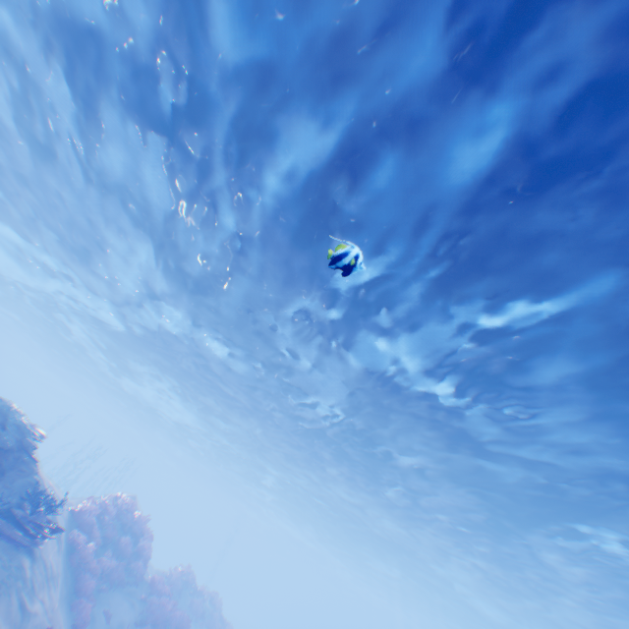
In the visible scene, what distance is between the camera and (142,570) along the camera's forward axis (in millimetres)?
14789

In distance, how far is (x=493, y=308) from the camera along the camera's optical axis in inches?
362

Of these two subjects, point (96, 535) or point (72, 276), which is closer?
point (96, 535)

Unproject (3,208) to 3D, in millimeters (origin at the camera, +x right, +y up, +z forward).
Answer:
(-19673, 6682, 19891)

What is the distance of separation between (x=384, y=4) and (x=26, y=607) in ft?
52.9

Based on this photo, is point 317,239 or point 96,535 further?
point 96,535

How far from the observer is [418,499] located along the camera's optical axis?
20.6 m

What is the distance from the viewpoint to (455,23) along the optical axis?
5.79m

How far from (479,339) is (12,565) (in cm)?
1441

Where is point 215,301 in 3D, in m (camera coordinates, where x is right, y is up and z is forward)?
(-4.96, 0.67, 15.78)

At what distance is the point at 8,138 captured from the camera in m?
14.6

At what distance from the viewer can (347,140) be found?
7961mm

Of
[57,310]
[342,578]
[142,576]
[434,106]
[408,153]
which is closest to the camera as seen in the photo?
[434,106]

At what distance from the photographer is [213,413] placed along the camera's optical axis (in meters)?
28.3

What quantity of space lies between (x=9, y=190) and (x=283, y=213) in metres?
18.4

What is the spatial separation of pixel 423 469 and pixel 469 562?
13457mm

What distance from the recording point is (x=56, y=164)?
14242 mm

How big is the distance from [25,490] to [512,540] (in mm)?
23403

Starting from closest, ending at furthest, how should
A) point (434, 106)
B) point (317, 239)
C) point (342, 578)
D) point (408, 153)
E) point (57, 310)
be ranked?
1. point (434, 106)
2. point (408, 153)
3. point (317, 239)
4. point (57, 310)
5. point (342, 578)

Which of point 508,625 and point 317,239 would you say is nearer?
point 317,239

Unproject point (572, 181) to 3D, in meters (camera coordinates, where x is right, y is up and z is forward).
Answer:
(5.34, 2.76, 6.52)

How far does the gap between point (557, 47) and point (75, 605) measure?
1987cm

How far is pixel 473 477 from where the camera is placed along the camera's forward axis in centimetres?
1577
